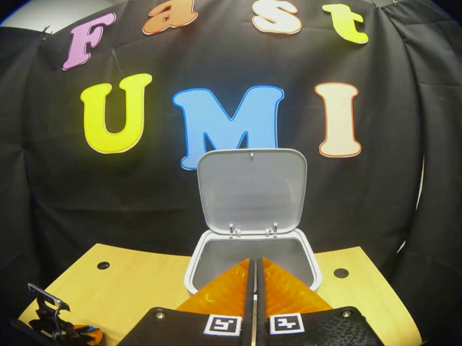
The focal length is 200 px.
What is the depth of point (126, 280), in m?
0.47
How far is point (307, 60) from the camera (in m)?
0.56
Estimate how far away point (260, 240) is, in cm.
39.6
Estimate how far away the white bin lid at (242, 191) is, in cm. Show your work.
Actual size ≈ 19.6 cm
Endpoints: (200, 192), (305, 190)
Size in the image = √((305 - 200)² + (192 - 190)²) = 105 px
Depth = focal length × actual size / size in the image = 200 × 19.6 / 105 = 37.3 cm
